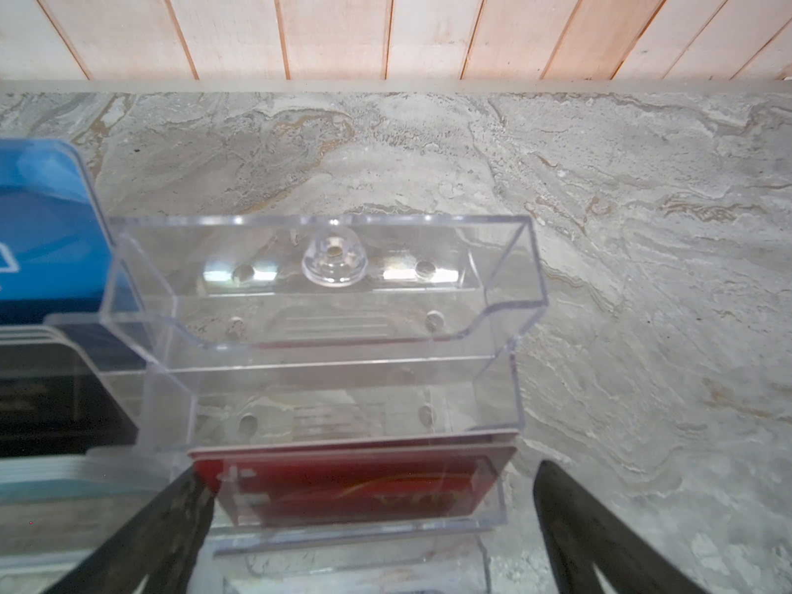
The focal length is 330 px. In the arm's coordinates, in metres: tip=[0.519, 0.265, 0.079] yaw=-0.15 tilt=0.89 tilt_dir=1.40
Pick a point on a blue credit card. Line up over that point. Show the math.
Blue credit card: at (13, 236)
Spot straight below the gripper: (364, 469)
Error right in the picture ~ -0.078 m
Error up in the picture ~ 0.047 m
Picture right, in the arm's axes = (cos(yaw), sin(yaw)) = (cos(-0.15), sin(-0.15)) = (0.989, -0.149)
Picture up, in the arm's axes = (-sin(yaw), cos(yaw)) = (0.149, 0.989)
Move = error right * picture right + error up * picture up = -0.078 * (0.989, -0.149) + 0.047 * (0.149, 0.989) = (-0.070, 0.058) m
New position = tip + move = (0.519, 0.265) + (-0.070, 0.058) = (0.449, 0.323) m
Distance to move = sqrt((-0.070)**2 + 0.058**2) = 0.091 m
Lined up before moving (within 0.02 m)? 0.091 >= 0.02, so no
